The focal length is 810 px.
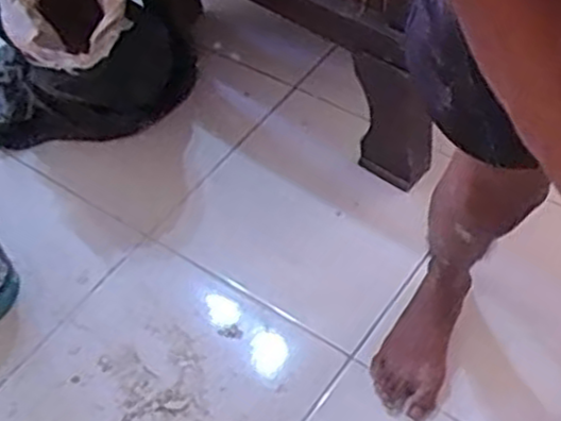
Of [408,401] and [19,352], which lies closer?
[408,401]

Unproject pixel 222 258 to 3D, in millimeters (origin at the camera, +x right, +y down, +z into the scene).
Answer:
(-91, 76, 1305)

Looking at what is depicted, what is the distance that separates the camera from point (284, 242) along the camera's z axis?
4.273ft

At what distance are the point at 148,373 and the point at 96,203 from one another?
0.36 m

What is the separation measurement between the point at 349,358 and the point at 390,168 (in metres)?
0.31

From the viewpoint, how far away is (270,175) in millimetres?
1370

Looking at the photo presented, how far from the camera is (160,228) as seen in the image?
135.5 cm

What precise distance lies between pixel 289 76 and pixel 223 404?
0.71 metres

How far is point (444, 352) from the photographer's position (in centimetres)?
109.4

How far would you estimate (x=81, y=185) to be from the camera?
1456 mm

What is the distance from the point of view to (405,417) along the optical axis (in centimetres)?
107.2

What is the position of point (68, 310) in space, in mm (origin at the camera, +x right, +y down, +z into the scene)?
(-316, 150, 1254)

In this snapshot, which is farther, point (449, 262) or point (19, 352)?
point (19, 352)

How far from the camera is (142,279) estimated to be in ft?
4.22

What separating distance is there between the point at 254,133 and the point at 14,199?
418 mm

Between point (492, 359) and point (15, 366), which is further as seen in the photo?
point (15, 366)

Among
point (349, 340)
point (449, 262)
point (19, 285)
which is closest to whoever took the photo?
point (449, 262)

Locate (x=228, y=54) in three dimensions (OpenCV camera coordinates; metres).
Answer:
(-0.098, -0.298, 1.564)

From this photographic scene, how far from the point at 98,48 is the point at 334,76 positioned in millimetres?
447

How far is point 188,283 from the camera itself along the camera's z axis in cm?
129.4

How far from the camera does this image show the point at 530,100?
1.136ft

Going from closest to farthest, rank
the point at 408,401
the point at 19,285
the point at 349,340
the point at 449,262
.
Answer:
the point at 449,262
the point at 408,401
the point at 349,340
the point at 19,285

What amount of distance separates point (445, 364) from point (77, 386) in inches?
20.43
